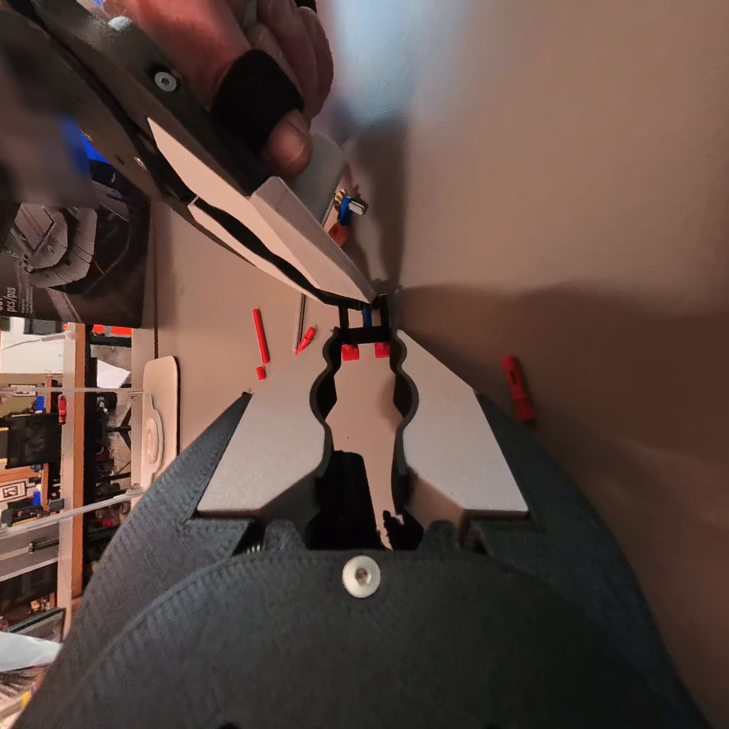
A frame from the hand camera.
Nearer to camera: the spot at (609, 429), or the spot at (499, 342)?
the spot at (609, 429)
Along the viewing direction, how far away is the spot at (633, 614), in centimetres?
around 4.8 centimeters
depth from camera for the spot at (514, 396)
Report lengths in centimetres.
around 11.1 centimeters
